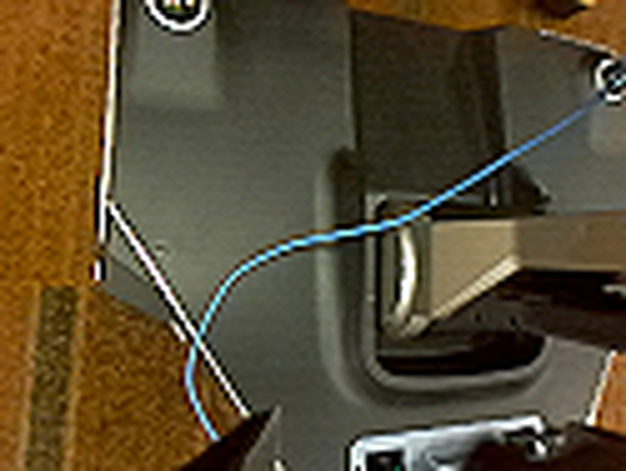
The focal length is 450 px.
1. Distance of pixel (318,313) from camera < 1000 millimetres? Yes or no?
yes
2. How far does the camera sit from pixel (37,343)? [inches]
25.7
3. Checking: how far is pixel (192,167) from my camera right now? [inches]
16.2
